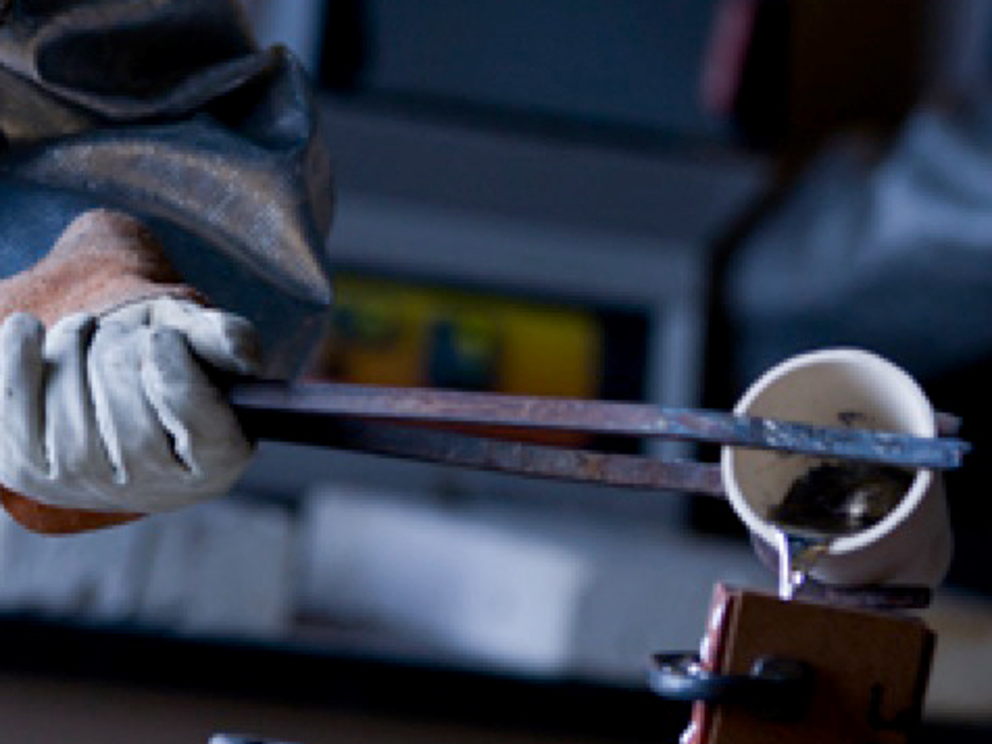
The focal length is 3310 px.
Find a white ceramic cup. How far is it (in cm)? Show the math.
Pixel: (859, 409)
Edge pixels: (786, 361), (909, 582)
Size in pixels = sqrt((909 - 786)^2 + (582 - 361)^2) = 253 px
Actual size: about 9.8 cm
Depth = focal length * actual size / size in pixels = 3310 * 9.8 / 253 = 128.2 cm
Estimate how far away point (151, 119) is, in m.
1.72
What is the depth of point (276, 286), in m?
1.70
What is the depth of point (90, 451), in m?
1.44
